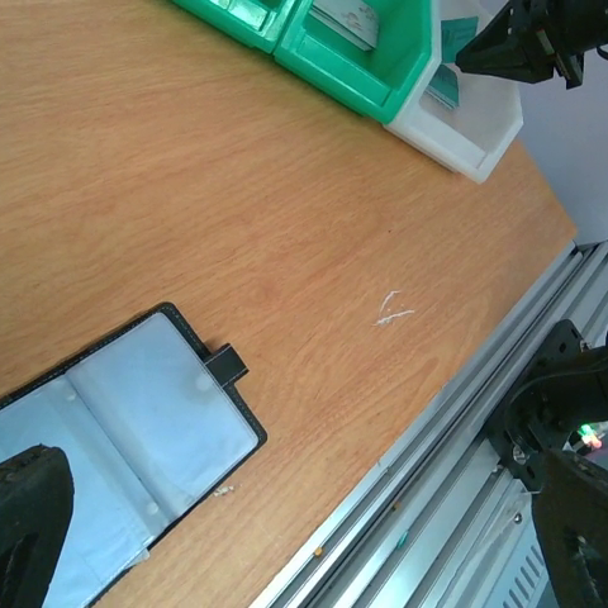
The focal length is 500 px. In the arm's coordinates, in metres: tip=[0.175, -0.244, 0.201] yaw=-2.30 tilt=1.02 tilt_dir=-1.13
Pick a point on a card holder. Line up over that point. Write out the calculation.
Card holder: at (148, 418)
Going straight down, the gripper lands at: (98, 508)
Error right in the image ~ 0.017 m
Error up in the image ~ 0.045 m
Image right, in the arm's axes = (cos(yaw), sin(yaw)) = (cos(-2.30), sin(-2.30)) = (-0.666, -0.746)
Image up, in the arm's axes = (-sin(yaw), cos(yaw)) = (0.746, -0.666)
Move = error right * image right + error up * image up = 0.017 * (-0.666, -0.746) + 0.045 * (0.746, -0.666) = (0.022, -0.043) m
New position = tip + move = (0.175, -0.244) + (0.022, -0.043) = (0.197, -0.287) m
Distance to move = sqrt(0.022**2 + (-0.043)**2) = 0.048 m
Lined up to begin with (within 0.02 m)? 0.048 >= 0.02, so no
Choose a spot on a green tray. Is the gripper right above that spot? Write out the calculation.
Green tray: at (371, 81)
Going straight down, the gripper lands at: (98, 508)
Error right in the image ~ 0.151 m
Error up in the image ~ 0.338 m
Image right, in the arm's axes = (cos(yaw), sin(yaw)) = (cos(-2.30), sin(-2.30)) = (-0.666, -0.746)
Image up, in the arm's axes = (-sin(yaw), cos(yaw)) = (0.746, -0.666)
Move = error right * image right + error up * image up = 0.151 * (-0.666, -0.746) + 0.338 * (0.746, -0.666) = (0.152, -0.338) m
New position = tip + move = (0.175, -0.244) + (0.152, -0.338) = (0.327, -0.582) m
Distance to move = sqrt(0.152**2 + (-0.338)**2) = 0.371 m
Lined up (within 0.02 m)? 0.371 >= 0.02, so no
